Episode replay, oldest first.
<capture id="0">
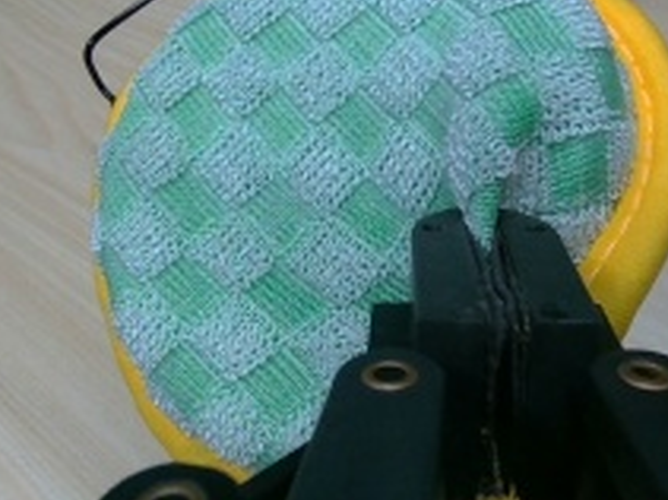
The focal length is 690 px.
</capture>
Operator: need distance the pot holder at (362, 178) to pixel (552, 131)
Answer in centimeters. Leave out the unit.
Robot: 3.2
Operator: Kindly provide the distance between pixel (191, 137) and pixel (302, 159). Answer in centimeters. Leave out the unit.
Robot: 2.6
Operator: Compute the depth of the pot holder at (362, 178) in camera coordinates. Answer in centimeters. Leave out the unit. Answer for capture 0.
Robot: 11.4
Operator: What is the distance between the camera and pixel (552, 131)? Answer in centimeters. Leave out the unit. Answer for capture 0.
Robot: 10.8
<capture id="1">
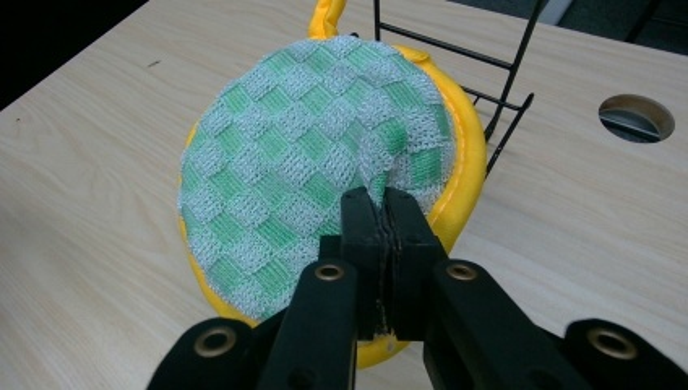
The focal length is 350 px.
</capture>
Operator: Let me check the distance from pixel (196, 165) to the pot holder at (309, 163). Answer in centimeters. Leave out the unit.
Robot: 5.0
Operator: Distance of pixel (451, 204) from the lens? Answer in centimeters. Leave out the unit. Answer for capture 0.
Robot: 10.7
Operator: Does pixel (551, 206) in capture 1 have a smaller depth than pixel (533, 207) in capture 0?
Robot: no
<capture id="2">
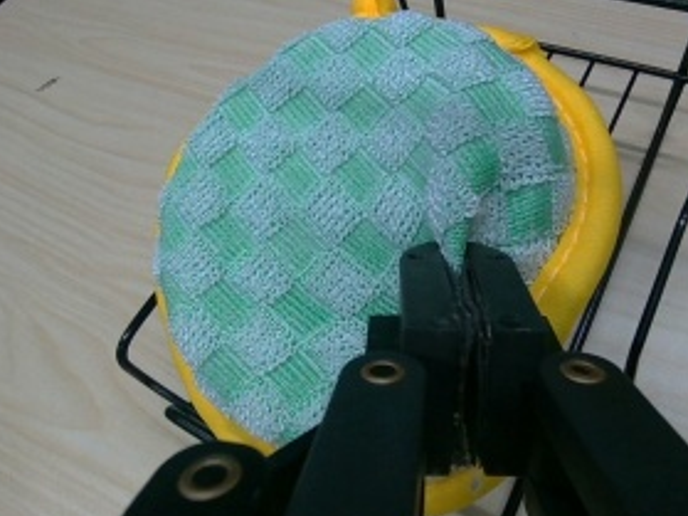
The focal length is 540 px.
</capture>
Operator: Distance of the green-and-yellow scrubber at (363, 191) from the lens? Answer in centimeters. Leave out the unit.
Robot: 11.6
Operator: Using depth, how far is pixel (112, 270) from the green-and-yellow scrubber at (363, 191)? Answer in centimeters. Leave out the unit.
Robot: 19.7
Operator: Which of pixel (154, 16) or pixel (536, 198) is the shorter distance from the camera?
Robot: pixel (536, 198)
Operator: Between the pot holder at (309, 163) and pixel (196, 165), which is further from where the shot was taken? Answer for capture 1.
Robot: pixel (196, 165)
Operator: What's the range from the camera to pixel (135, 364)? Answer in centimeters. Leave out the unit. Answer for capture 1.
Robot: 23.1
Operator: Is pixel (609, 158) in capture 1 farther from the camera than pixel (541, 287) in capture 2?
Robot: yes
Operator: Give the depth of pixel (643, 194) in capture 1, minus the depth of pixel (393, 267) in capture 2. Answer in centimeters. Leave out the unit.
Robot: 13.2
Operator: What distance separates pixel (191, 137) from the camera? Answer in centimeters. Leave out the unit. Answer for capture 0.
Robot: 13.3
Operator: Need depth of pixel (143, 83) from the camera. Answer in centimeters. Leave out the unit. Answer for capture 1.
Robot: 37.8
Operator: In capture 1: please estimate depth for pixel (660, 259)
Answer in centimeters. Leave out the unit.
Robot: 21.8
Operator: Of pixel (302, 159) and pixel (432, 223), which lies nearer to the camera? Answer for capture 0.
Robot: pixel (432, 223)
